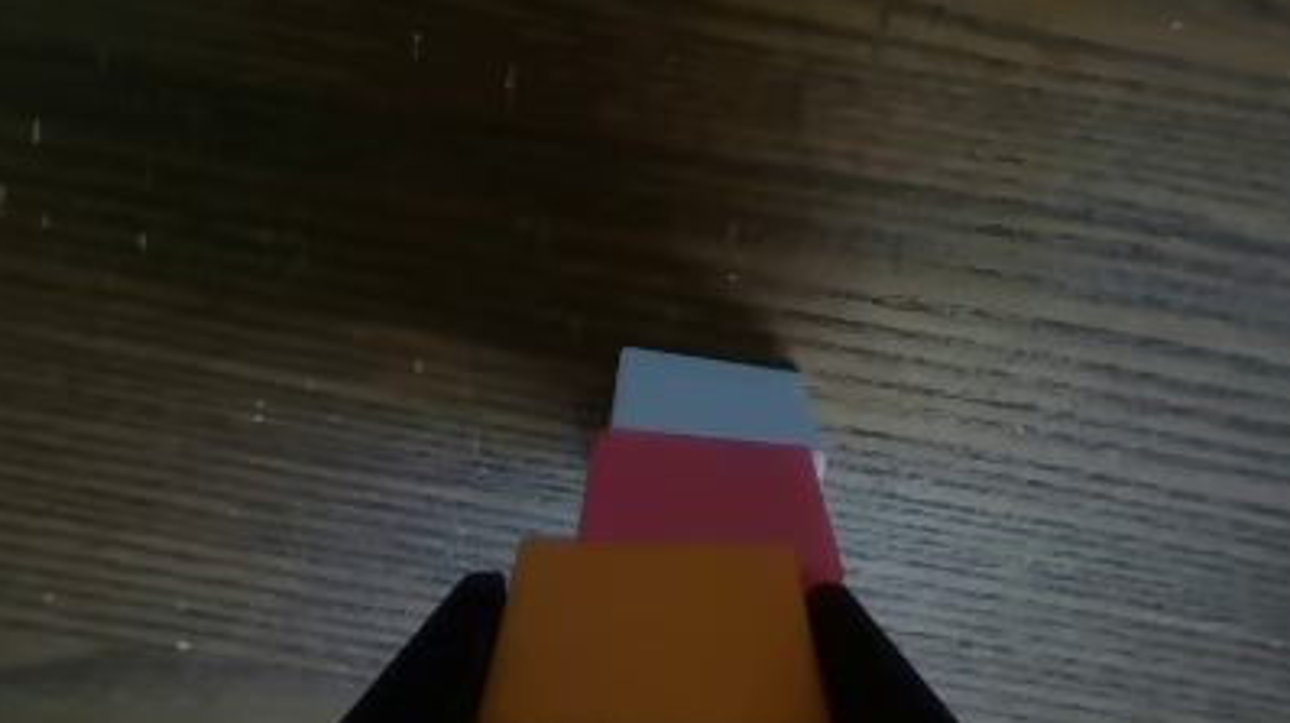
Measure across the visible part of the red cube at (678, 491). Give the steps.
Real size ≈ 2.5 cm
Opposite edges: (591, 474), (826, 521)
Size in the image = √((826 − 591)² + (521 − 474)²) = 240 px
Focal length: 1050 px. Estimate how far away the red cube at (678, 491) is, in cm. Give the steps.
Distance from the camera = focal length × real size ÷ size in the image = 1050 × 2.5 ÷ 240 = 10.9 cm
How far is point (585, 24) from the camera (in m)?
0.14
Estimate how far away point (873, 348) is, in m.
0.15
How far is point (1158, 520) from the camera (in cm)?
15.3
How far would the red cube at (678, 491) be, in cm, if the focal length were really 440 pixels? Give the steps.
Distance from the camera = focal length × real size ÷ size in the image = 440 × 2.5 ÷ 240 = 4.6 cm
